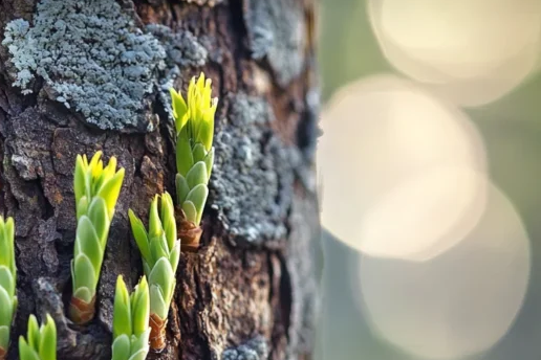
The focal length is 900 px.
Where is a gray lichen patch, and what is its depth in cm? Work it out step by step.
Pixel: (253, 173)
Edge pixels: (243, 94), (259, 244)
Apparent span = √((259 - 243)² + (244 - 94)²) = 151 px
Actual span ≈ 3.9 cm
Distance = focal length × actual span / apparent span = 900 × 3.9 / 151 = 23.2 cm
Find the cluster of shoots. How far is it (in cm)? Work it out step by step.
Pixel: (193, 155)
Edge pixels: (189, 250), (195, 79)
Apparent span = √((195 - 189)² + (250 - 79)²) = 171 px
Actual span ≈ 4.1 cm
Distance = focal length × actual span / apparent span = 900 × 4.1 / 171 = 21.6 cm
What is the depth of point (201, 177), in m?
0.21
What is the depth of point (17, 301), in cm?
19.8
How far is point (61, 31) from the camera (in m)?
0.21
